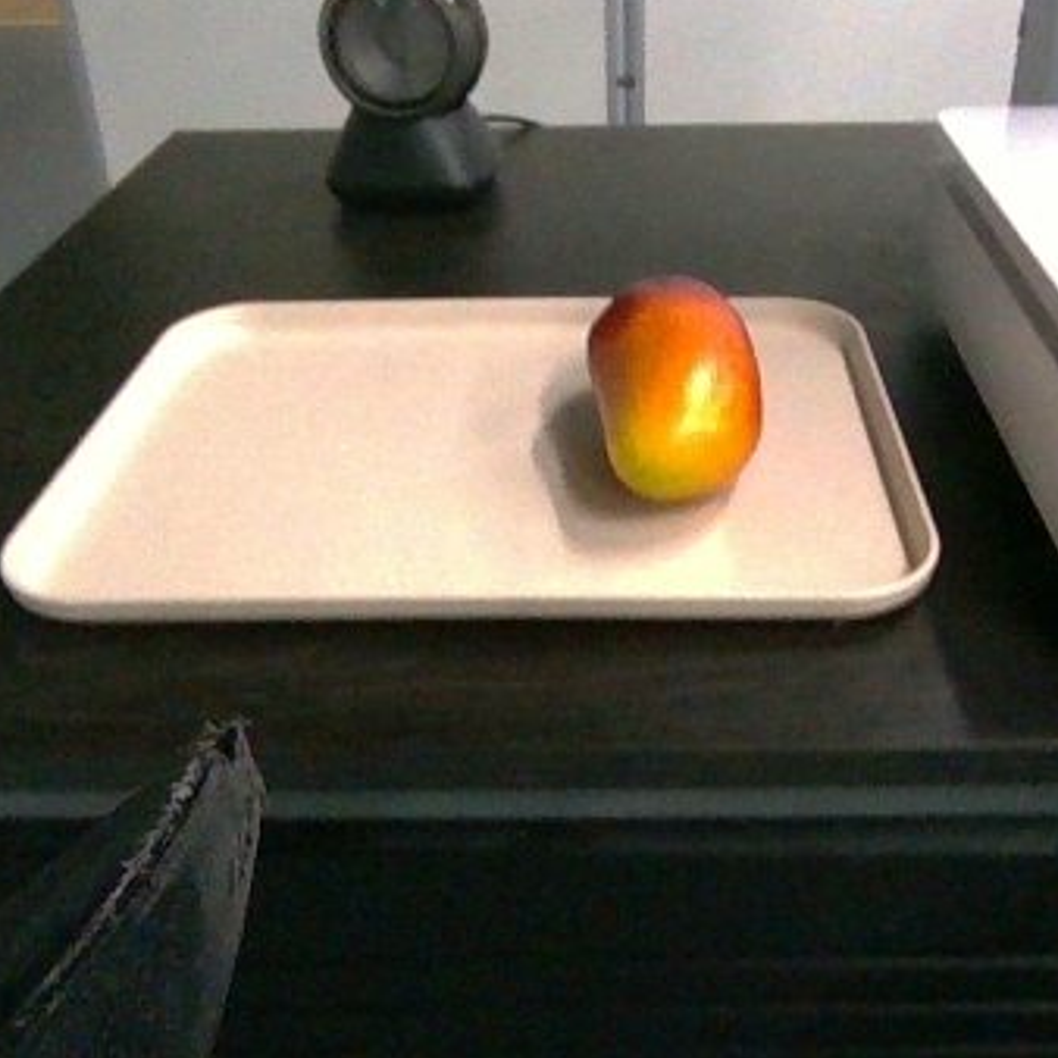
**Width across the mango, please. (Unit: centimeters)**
For the mango, the width is 5.6cm.

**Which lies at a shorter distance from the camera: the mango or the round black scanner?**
Looking at the mango and the round black scanner, what sits nearer the lens is the mango.

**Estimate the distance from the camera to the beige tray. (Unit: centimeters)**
The depth of the beige tray is 45.3cm.

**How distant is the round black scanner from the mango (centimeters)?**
The mango and the round black scanner are 36.7cm apart.

